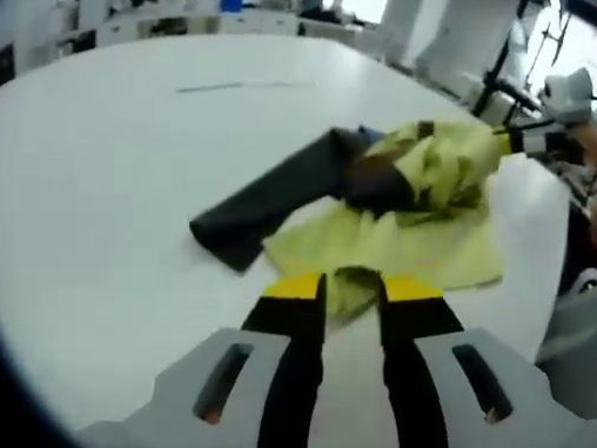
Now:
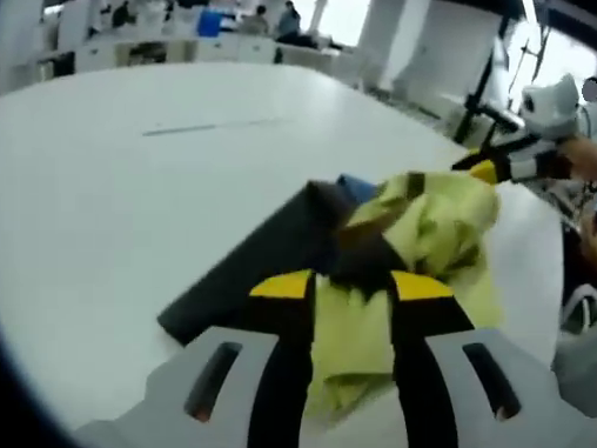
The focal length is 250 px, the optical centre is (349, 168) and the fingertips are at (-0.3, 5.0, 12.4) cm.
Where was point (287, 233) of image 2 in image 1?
[309, 167]
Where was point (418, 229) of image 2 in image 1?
[425, 162]
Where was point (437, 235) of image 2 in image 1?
[441, 169]
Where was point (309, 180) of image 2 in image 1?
[332, 127]
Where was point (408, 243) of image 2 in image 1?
[415, 173]
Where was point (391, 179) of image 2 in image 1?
[404, 126]
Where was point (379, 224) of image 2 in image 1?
[391, 156]
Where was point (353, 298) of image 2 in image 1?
[364, 219]
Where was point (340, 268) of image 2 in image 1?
[355, 191]
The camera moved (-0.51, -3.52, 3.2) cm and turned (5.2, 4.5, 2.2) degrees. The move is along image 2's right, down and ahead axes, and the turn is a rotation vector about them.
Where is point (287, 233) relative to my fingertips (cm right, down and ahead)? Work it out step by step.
Same point in image 1: (309, 167)
Lens distortion: small
Without the rotation = (309, 167) rotated by (-5.2, -4.5, -2.2) degrees = (289, 192)
Parallax in y = 192 - 233 = -41 px
Pixels from centre = 192 - 168 = 24 px
Depth = (focal length · move down - pixels from centre · move ahead) / parallax = (250 · (-3.52) - 24 · 3.2) / (-41) = (-880 - 76.8) / (-41) = -956.8 / (-41) = 23.3 cm
Right of the camera ≈ -6.0 cm
Down from the camera ≈ 6.4 cm
Offset = (right, down, depth) - fingertips = (-6.0, 6.4, 23.3) - (-0.3, 5.0, 12.4) = (-5.7, 1.4, 10.9) cm
Would closing now pinch that exact spot? no
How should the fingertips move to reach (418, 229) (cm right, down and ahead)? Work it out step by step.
Same point in image 1: (425, 162)
Lens distortion: small
Without the rotation = (425, 162) rotated by (-5.2, -4.5, -2.2) degrees = (404, 182)
Parallax in y = 182 - 229 = -47 px
Pixels from centre = 182 - 168 = 14 px
Depth = (focal length · move down - pixels from centre · move ahead) / parallax = (250 · (-3.52) - 14 · 3.2) / (-47) = (-880 - 44.8) / (-47) = -924.8 / (-47) = 19.7 cm
Right of the camera ≈ 5.8 cm
Down from the camera ≈ 5.1 cm
Offset = (right, down, depth) - fingertips = (5.8, 5.1, 19.7) - (-0.3, 5.0, 12.4) = (6.1, 0.1, 7.3) cm
Would closing now pinch that exact spot? no
